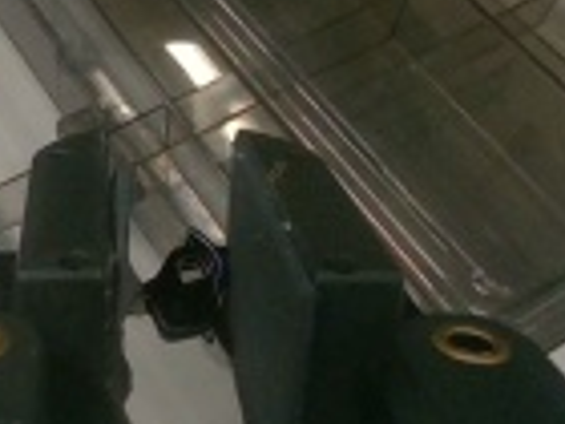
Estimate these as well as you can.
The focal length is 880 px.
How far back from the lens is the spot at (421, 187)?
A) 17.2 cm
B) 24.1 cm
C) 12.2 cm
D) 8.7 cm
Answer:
A
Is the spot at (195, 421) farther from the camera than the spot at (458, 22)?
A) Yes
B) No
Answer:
A
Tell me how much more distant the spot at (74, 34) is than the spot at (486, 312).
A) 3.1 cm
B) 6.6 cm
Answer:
B
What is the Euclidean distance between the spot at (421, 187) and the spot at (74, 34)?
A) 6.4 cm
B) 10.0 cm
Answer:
B
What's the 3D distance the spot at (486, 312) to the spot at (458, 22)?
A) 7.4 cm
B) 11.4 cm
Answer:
A
